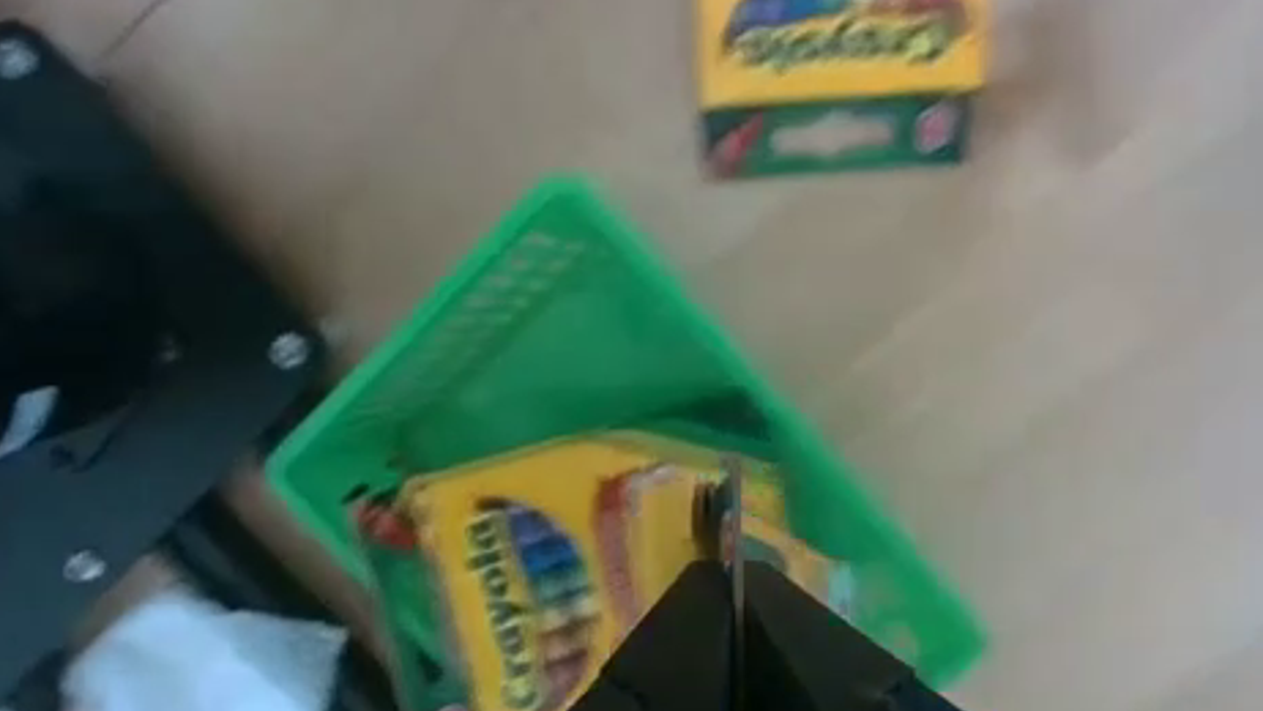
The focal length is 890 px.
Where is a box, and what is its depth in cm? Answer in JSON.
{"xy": [840, 28], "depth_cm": 22.2}
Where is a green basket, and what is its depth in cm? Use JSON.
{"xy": [561, 345], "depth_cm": 26.3}
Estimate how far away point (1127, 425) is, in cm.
25.0
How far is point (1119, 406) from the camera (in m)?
0.248
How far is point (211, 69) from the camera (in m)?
0.257
